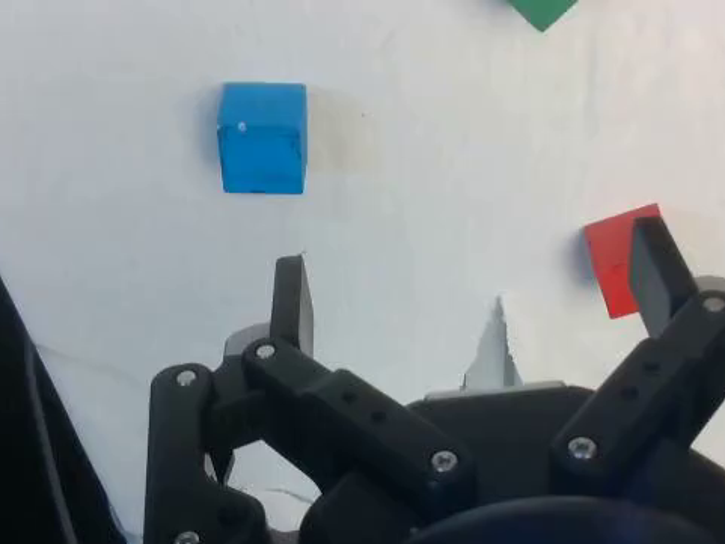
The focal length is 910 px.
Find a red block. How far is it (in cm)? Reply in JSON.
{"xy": [612, 261], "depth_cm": 62.1}
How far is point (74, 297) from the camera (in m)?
0.702
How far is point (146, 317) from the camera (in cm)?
71.5
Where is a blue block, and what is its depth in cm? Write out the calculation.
Pixel: (264, 136)
Edge pixels: (262, 83), (262, 193)
Apparent size = 193 − 83 = 110 px
Physical size ≈ 6.6 cm
Distance = focal length × physical size ÷ apparent size = 910 × 6.6 ÷ 110 = 54.6 cm
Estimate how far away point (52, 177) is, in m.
0.624
